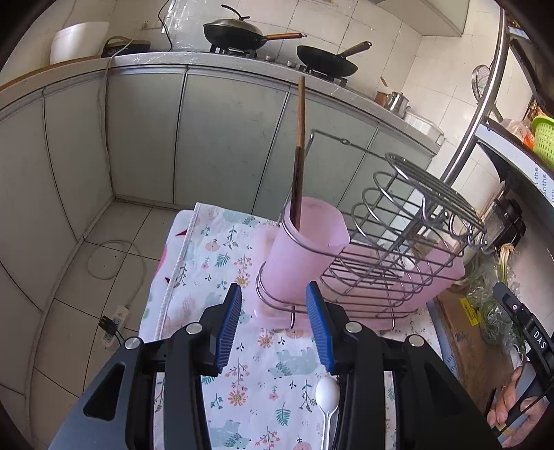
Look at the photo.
Q1. For this image, determine the depth of pixel (247, 221). Roughly is fine.
A1. Approx. 367 mm

Q2. For this image, determine the depth of pixel (136, 205). Roughly is fine.
A2. Approx. 971 mm

Q3. For this image, determine the depth of pixel (228, 69). Roughly is fine.
A3. Approx. 575 mm

Q4. For this image, determine the depth of pixel (126, 268). Roughly is fine.
A4. Approx. 722 mm

Q5. For this image, determine the depth of pixel (214, 82). Roughly is fine.
A5. Approx. 607 mm

